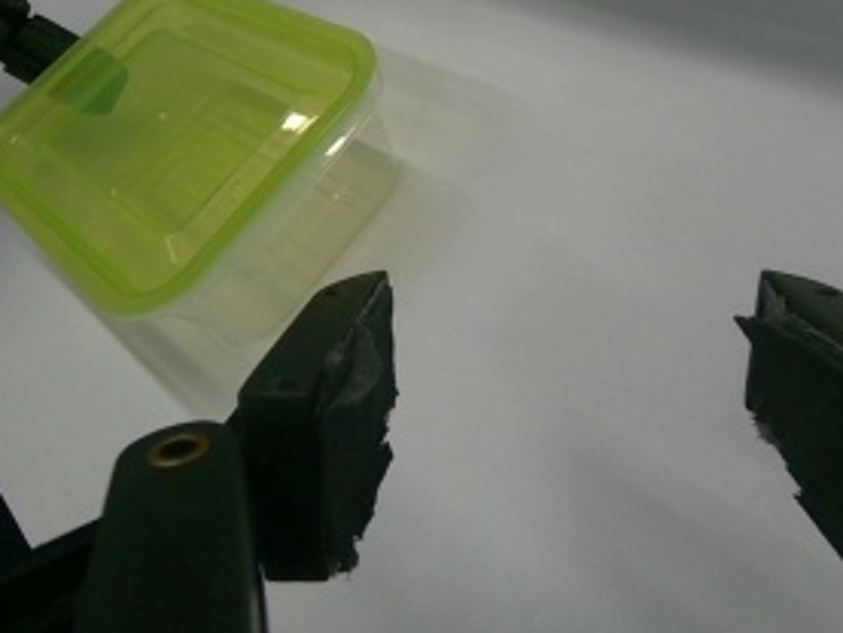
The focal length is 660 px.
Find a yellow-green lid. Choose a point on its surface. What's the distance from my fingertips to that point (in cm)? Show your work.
Where the fingertips would meet: at (568, 321), depth ≈ 11.2 cm
Yellow-green lid: at (202, 95), depth ≈ 23.0 cm
Ahead = object depth − fingertip depth = 23.0 − 11.2 = 11.8 cm
Right of the fingertips ≈ -11.8 cm
Down from the fingertips ≈ -7.2 cm
Distance = √(ahead² + right² + down²) = √(11.8² + (-11.8)² + (-7.2)²) = 18.2 cm
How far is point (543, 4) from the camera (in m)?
0.265
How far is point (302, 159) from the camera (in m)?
0.187
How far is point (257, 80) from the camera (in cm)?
22.3
